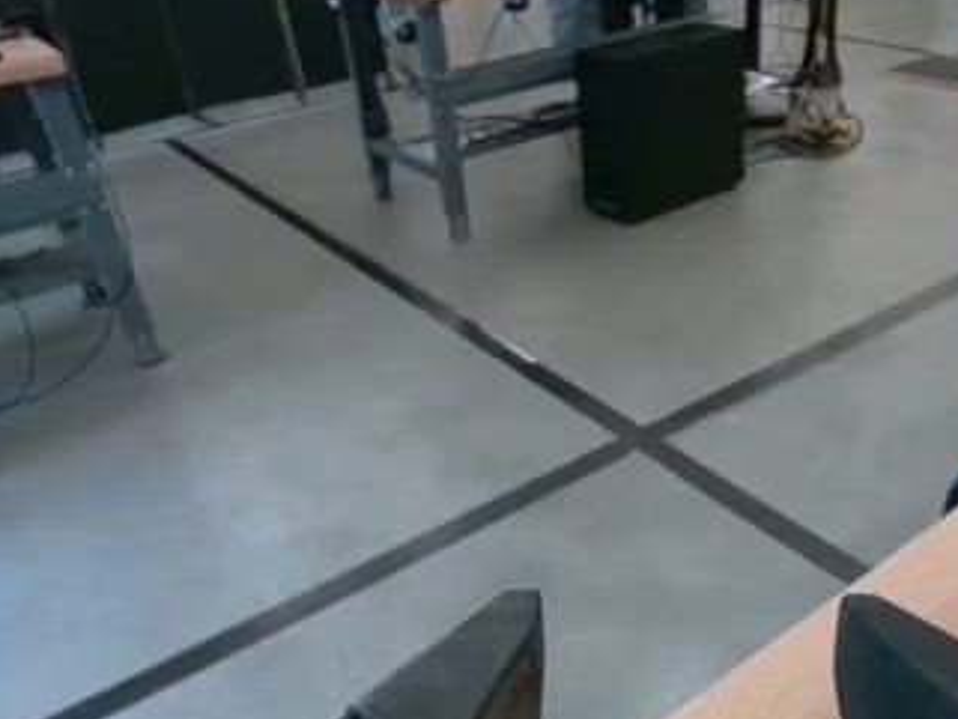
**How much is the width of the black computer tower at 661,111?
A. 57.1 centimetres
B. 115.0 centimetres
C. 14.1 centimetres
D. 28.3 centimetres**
A

